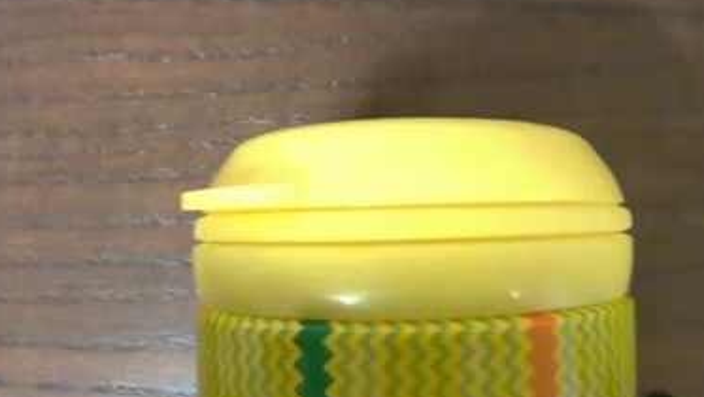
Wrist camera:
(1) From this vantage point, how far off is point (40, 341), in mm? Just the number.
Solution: 129
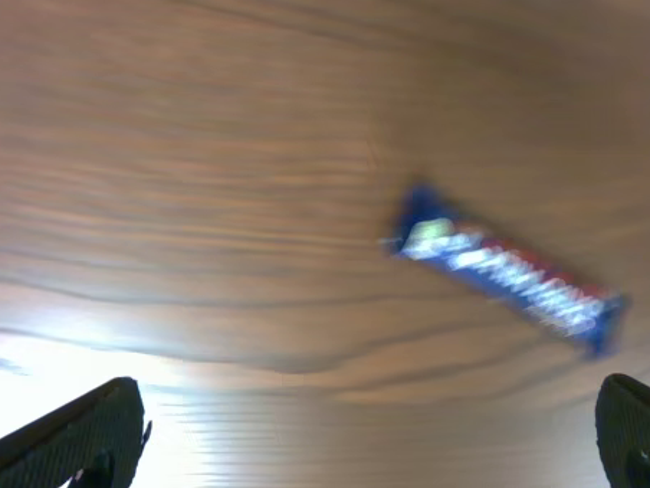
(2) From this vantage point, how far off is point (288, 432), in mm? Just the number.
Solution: 262
